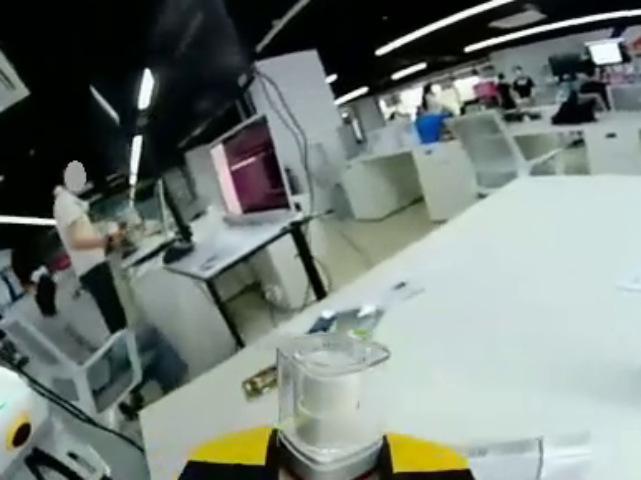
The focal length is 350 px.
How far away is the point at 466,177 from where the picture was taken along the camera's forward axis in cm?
248.9

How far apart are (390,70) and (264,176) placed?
201.46 inches

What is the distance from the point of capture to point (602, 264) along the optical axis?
1.292 feet

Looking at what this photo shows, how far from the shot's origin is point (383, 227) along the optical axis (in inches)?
136.49

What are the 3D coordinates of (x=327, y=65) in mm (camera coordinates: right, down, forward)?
(86, -2743, 5005)

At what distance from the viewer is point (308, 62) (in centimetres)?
456.4

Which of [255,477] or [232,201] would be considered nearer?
[255,477]

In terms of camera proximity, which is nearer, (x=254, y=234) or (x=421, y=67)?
(x=254, y=234)

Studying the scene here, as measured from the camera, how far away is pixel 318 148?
4.445 meters

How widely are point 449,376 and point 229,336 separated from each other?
1.626 m

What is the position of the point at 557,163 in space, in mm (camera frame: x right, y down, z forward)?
(1336, -472, 1636)

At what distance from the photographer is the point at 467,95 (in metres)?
4.855

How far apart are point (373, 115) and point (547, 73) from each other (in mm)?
2845

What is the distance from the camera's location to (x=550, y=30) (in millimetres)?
3759

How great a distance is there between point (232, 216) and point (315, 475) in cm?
91.9

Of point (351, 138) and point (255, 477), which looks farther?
point (351, 138)

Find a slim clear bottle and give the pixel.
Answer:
[525, 457]

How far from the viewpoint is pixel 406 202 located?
384.8cm
